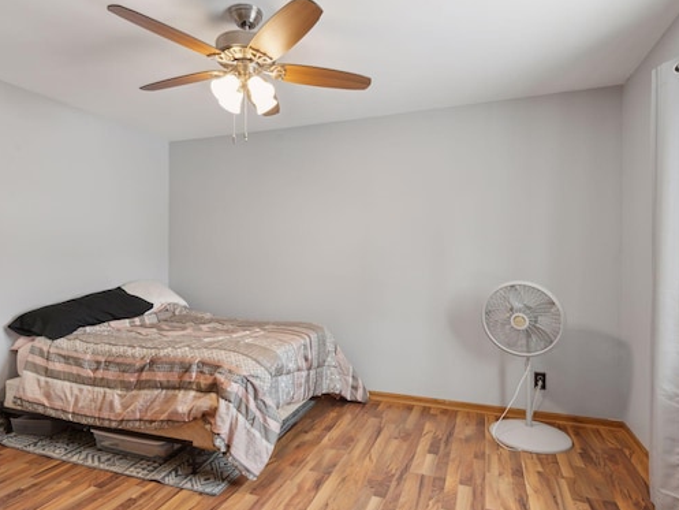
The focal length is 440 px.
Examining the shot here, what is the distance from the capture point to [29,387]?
2589 millimetres

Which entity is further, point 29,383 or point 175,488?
point 29,383

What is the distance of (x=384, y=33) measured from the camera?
227 centimetres

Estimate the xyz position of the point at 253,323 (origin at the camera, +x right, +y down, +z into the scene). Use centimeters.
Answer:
(-68, 54, 341)

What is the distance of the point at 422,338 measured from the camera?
343 cm

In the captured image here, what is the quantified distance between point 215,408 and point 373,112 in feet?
8.20

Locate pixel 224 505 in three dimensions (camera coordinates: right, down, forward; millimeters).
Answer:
(-540, 1174, 1998)

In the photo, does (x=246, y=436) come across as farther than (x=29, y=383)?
No

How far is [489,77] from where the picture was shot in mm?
2849

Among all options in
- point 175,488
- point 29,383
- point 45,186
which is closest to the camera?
point 175,488

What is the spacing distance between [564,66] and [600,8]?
636 millimetres

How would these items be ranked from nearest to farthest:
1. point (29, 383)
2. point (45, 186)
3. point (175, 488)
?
point (175, 488) → point (29, 383) → point (45, 186)

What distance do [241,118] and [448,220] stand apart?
1.89m

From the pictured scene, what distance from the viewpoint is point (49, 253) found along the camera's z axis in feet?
10.3

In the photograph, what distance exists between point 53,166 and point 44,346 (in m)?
1.36

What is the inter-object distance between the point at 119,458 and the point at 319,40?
8.46ft

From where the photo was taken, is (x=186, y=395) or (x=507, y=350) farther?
(x=507, y=350)

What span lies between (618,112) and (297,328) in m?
2.64

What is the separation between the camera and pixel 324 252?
3.72 meters

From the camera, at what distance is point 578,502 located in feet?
6.82

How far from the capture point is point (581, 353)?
3061 mm

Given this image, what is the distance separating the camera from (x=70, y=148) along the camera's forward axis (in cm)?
330

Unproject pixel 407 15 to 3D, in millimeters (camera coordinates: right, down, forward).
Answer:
(323, -1137, 2114)
